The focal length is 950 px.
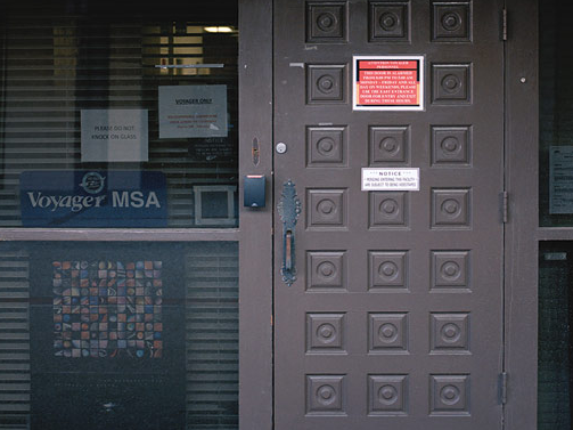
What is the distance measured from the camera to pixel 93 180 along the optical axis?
4.04 metres

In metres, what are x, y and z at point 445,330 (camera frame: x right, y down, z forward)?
(0.66, 0.48, 4.15)

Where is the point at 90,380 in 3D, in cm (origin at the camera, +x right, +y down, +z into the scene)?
(-86, 72, 415)

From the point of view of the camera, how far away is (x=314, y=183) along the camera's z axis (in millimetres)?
4039

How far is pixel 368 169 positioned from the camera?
13.3 feet

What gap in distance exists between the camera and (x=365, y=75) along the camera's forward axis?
13.1ft

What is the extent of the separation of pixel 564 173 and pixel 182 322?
1739 mm

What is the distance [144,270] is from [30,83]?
37.1 inches

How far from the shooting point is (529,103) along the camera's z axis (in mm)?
4061

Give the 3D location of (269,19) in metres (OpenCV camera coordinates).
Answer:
(-0.07, -0.81, 3.94)

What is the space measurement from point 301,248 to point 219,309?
446 millimetres

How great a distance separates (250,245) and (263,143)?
44 centimetres

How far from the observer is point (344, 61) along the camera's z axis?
157 inches

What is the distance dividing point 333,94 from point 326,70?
4.1 inches

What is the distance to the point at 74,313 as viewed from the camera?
4.10m

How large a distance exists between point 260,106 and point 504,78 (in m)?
1.02

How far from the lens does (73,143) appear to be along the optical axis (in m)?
4.01

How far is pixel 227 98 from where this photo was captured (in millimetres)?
4014
